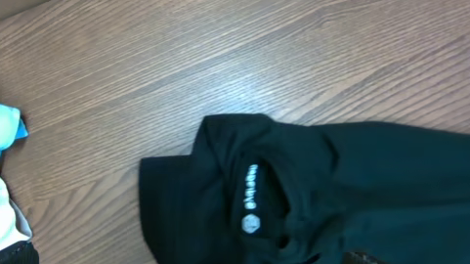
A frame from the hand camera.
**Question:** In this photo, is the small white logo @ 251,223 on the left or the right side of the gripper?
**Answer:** right

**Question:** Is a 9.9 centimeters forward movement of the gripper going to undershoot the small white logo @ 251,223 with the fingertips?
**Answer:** yes

